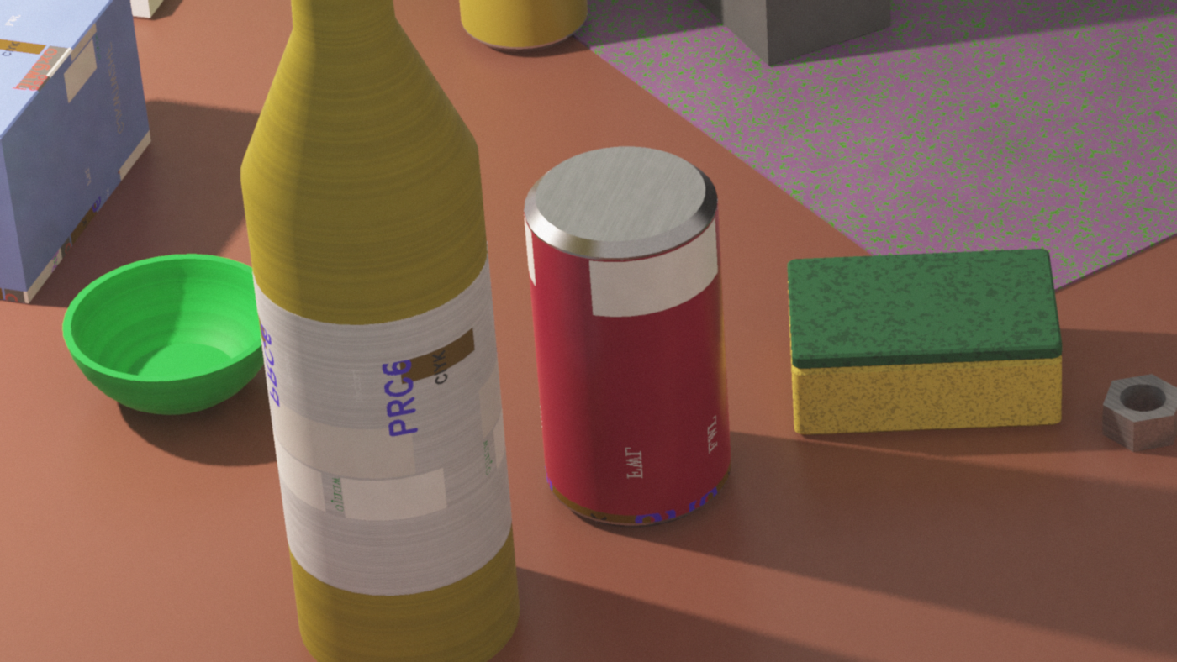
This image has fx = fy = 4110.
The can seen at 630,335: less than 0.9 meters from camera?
No.
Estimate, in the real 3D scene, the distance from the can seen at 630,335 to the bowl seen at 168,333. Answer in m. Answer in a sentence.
The distance separating the can seen at 630,335 and the bowl seen at 168,333 is roughly 0.23 meters.
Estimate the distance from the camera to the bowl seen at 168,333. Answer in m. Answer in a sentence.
The z-distance from the camera to the bowl seen at 168,333 is 1.55 meters.
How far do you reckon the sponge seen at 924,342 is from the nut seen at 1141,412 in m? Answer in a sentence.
As the crow flies, the sponge seen at 924,342 to the nut seen at 1141,412 is 0.08 meters.
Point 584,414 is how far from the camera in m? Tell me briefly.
Point 584,414 sits 1.42 meters from the camera.
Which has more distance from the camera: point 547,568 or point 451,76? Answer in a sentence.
Ranking point 451,76 and point 547,568 by depth, the farther comes out as point 451,76.
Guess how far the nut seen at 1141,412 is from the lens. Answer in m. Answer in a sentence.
Judging by eye, the nut seen at 1141,412 is 1.46 meters from the camera.
